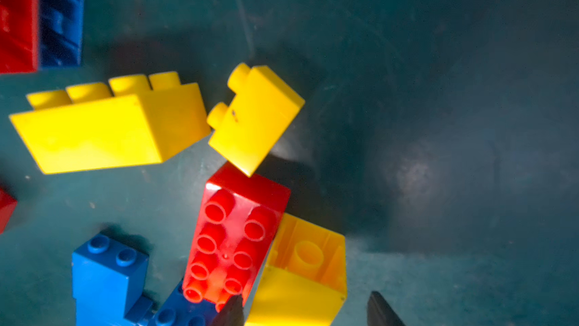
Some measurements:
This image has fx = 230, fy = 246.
(1) Which is farther from the gripper's fingertips, the red oblong lego at column 233, row 235 or the yellow oblong brick at column 113, row 128?
Solution: yellow oblong brick
(2) Is it the small yellow lego at column 300, row 288 or the small yellow brick at column 254, row 117 that is closer to the gripper's fingertips?
Solution: small yellow lego
